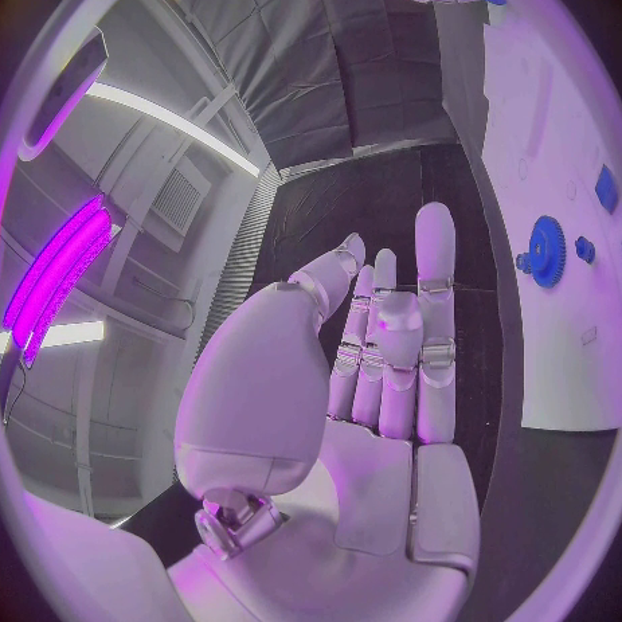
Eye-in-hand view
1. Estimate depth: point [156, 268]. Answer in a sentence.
Point [156, 268] lies at roughly 54.5 in from the camera.
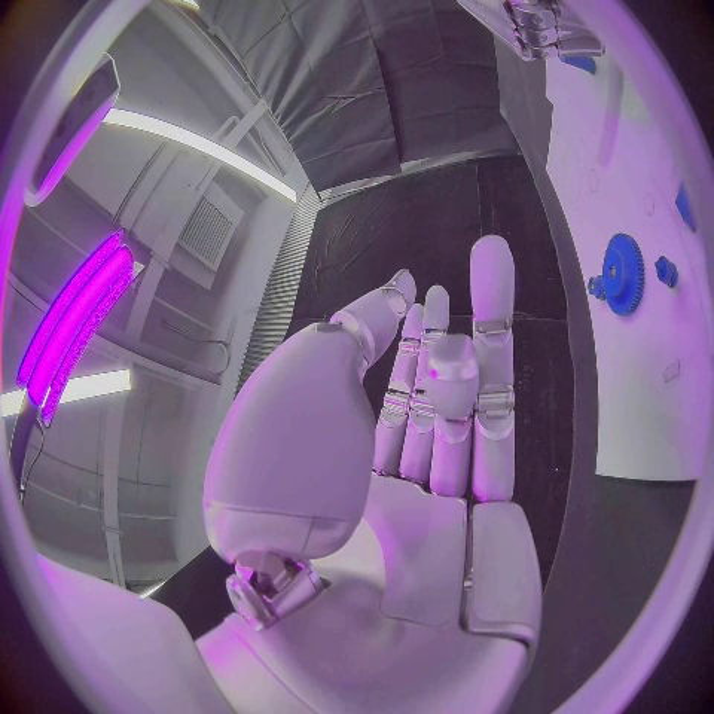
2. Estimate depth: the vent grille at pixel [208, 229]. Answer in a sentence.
The vent grille at pixel [208, 229] lies at roughly 54.9 in from the camera.
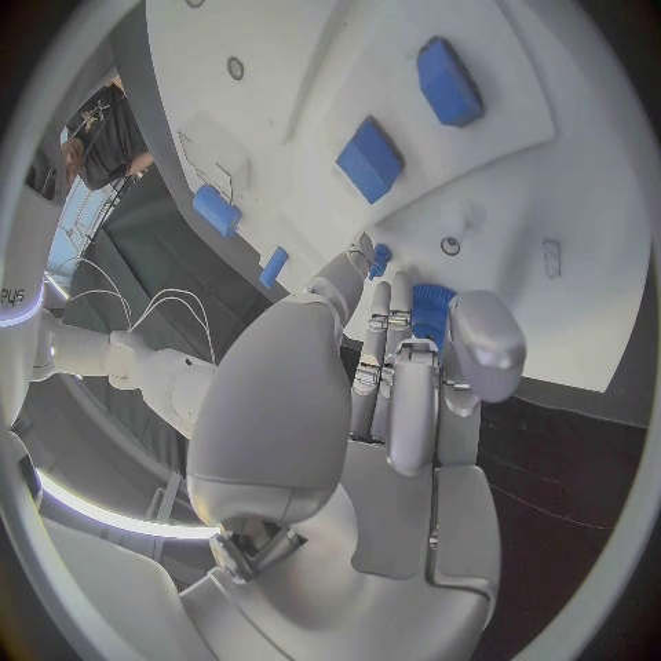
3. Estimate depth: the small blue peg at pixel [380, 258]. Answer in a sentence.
The small blue peg at pixel [380, 258] lies at roughly 4.7 in from the camera.
